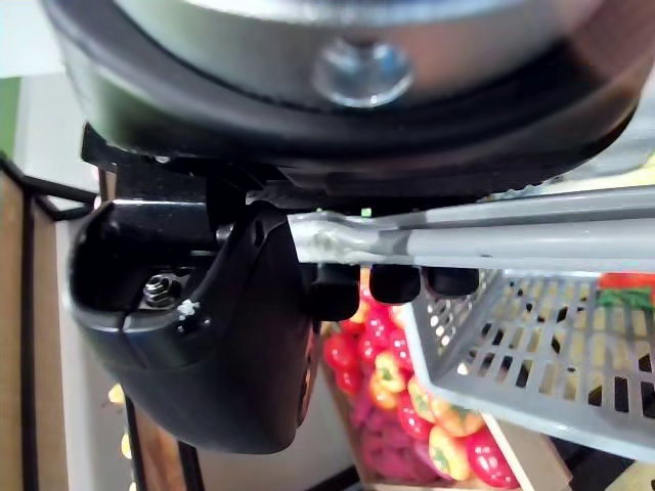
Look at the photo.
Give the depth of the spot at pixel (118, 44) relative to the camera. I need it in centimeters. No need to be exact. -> Around 4 cm
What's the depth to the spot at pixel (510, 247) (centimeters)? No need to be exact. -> Around 7 cm
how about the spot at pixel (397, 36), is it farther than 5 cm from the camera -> Nope
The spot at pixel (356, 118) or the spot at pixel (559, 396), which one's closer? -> The spot at pixel (356, 118)
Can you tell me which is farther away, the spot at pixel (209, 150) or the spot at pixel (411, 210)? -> The spot at pixel (411, 210)
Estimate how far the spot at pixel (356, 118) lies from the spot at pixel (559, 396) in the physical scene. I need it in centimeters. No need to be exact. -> Around 28 cm
